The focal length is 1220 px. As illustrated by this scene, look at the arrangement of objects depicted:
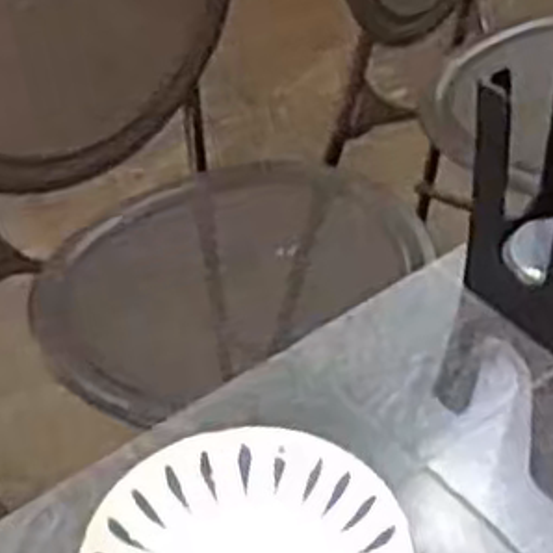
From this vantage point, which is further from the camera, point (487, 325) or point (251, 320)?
point (251, 320)

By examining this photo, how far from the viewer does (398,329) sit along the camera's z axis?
964 millimetres

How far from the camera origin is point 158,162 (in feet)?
7.653

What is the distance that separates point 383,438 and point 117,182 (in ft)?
4.802

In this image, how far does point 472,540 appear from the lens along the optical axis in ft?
2.686

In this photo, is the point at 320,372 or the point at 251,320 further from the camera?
the point at 251,320

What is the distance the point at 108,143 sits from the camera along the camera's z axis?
1.402m

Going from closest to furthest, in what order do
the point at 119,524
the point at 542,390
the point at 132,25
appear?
1. the point at 119,524
2. the point at 542,390
3. the point at 132,25

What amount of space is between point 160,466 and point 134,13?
0.674 meters

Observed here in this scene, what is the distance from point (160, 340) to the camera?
75.08 inches

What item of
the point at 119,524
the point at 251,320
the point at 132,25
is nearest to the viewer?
the point at 119,524

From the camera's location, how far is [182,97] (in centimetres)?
142.4

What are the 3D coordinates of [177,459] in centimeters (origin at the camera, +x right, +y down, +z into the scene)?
(-6.8, 12.5, 83.9)

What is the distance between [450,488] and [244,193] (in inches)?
39.12

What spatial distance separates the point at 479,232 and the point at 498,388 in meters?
0.127

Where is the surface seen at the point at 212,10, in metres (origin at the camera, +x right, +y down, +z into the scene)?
(-0.072, -0.302, 1.392)

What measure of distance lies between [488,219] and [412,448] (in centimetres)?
19.3

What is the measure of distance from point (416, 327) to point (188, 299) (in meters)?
0.960

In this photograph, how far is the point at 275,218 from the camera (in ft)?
5.869

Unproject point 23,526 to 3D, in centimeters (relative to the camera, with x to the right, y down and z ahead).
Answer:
(-17.1, 16.9, 83.5)

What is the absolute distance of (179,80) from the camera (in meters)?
1.410

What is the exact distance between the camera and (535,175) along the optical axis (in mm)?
962
